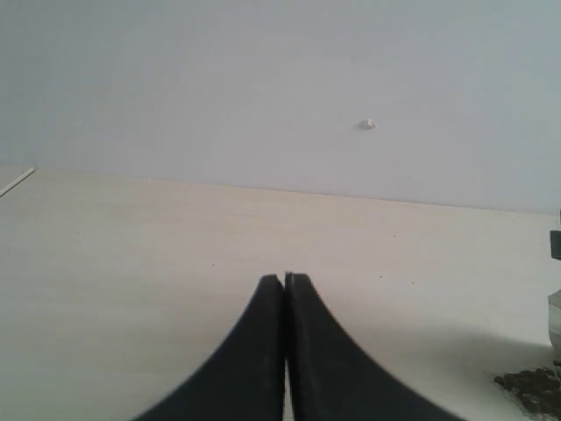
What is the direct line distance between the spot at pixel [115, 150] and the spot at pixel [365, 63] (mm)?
420 mm
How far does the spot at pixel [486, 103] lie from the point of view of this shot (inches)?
26.0 in
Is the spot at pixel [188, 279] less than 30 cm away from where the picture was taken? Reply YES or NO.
NO
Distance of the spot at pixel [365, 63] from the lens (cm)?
63.5 cm
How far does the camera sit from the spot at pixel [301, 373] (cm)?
7.3 cm
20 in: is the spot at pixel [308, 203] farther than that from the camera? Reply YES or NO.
YES
